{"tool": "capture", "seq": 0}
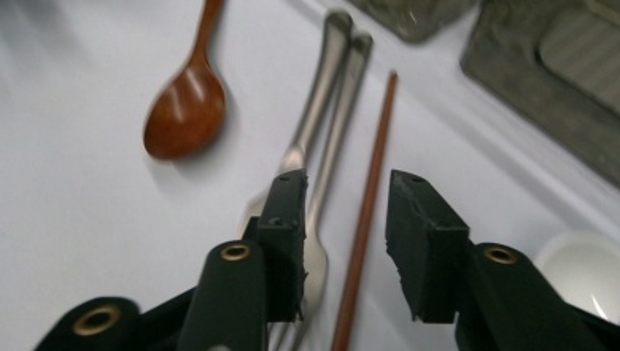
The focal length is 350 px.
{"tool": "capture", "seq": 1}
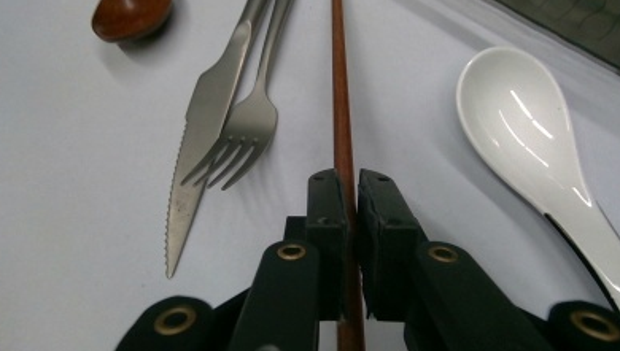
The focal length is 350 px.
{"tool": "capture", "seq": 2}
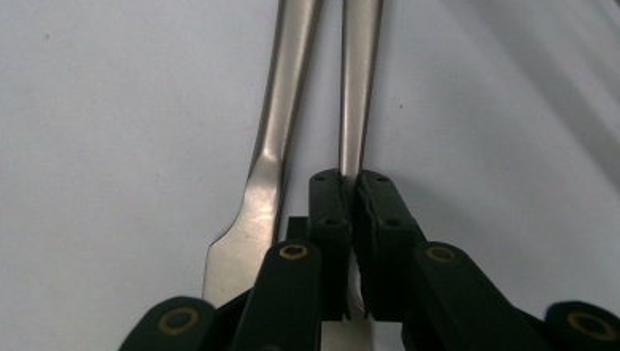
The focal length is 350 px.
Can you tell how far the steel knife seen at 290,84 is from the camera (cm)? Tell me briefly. About 10.3 cm from the camera.
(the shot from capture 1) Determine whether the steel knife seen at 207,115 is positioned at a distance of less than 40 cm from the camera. Yes.
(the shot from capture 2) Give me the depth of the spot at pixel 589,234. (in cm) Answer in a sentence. The spot at pixel 589,234 sits about 10.3 cm away.
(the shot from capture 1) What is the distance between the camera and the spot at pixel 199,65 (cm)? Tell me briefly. Roughly 17.7 cm.
